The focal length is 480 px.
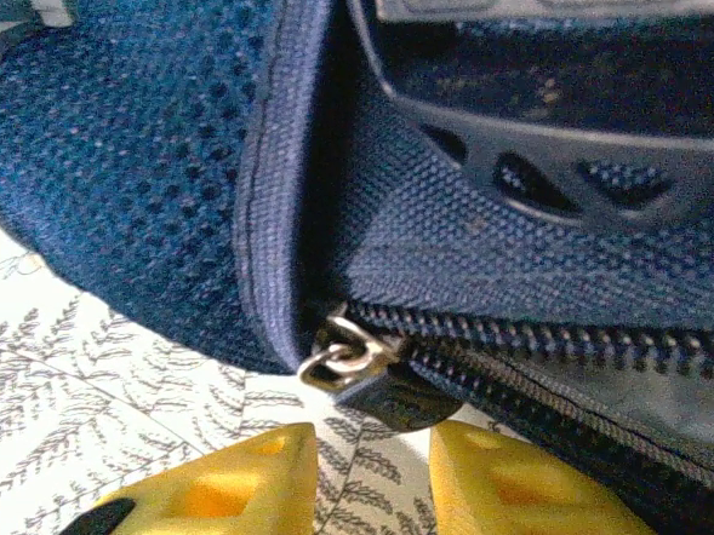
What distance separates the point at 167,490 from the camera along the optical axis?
0.066 meters

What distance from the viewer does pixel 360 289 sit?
6.3 centimetres

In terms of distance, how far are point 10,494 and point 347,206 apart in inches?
4.29

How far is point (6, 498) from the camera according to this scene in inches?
4.28

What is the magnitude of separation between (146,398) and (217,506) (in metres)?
0.054

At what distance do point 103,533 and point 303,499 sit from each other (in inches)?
1.18

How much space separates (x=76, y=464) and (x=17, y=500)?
0.044ft

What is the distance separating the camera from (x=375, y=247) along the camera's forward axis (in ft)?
0.198

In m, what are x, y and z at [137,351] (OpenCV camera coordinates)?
(-0.058, 0.022, 0.126)

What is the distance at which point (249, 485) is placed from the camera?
0.234 ft

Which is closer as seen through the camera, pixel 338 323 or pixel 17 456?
pixel 338 323

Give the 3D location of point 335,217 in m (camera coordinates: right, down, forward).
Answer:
(-0.003, -0.007, 0.062)

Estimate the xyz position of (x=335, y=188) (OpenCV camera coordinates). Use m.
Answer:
(-0.003, -0.010, 0.060)

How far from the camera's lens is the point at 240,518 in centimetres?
5.9

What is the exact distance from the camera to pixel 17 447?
115 millimetres

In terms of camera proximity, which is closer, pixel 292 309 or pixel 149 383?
pixel 292 309

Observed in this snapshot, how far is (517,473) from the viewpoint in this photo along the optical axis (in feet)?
0.231

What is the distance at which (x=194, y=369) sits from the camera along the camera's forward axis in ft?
0.397

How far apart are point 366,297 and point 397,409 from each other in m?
0.025

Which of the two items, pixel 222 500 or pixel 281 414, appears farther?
pixel 281 414

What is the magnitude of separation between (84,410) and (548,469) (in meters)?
0.108
